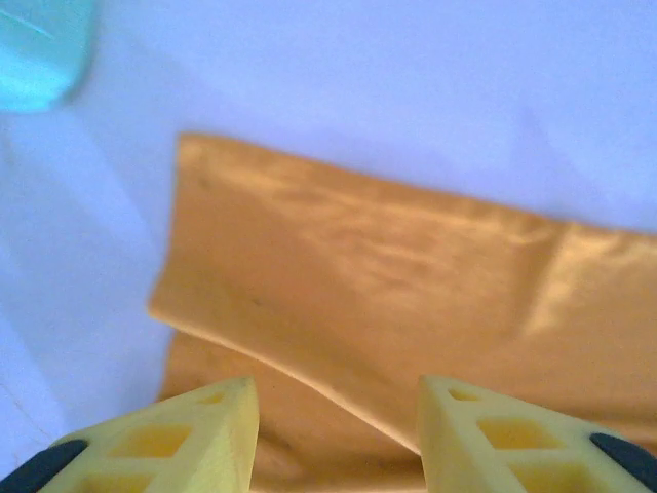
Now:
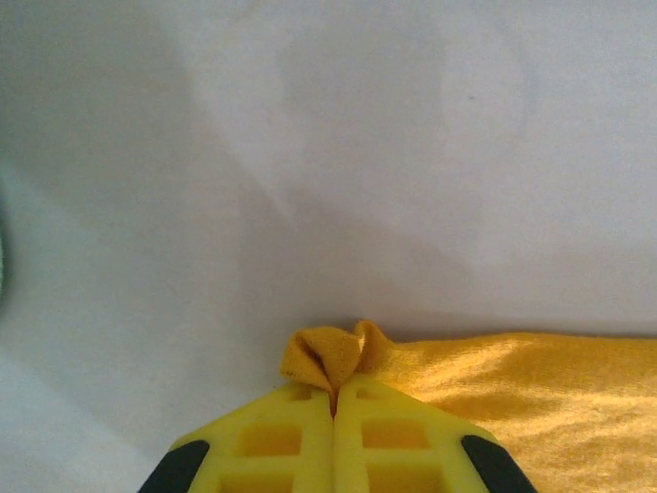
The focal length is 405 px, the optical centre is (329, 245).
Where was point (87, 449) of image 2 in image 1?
[88, 179]
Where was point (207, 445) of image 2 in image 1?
on the gripper
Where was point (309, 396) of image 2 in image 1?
on the gripper
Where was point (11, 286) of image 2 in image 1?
[84, 80]
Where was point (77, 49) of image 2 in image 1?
out of view
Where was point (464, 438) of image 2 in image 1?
on the gripper
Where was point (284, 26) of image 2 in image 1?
out of view
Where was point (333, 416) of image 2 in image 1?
on the gripper
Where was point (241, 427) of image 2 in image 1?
on the gripper
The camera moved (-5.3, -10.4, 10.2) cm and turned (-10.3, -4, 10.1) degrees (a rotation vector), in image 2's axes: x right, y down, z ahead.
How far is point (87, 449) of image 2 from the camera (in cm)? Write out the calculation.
Same point in image 1: (88, 179)
Lens distortion: small
Without the rotation = (88, 179) rotated by (10.3, 4, -10.1) degrees = (103, 148)
Parallax in y = 148 − 449 = -301 px
Pixels from centre = 148 − 245 = -97 px
Depth = (focal length × move down − pixels from centre × move ahead) / parallax = (405 × (-10.4) − (-97) × 10.2) / (-301) = (-4212 − (-989.4)) / (-301) = -3222.6 / (-301) = 10.7 cm
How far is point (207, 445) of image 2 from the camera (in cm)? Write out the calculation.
Same point in image 1: it moves with the camera, so can't triangulate
Depth by eye ≈ 6.2 cm
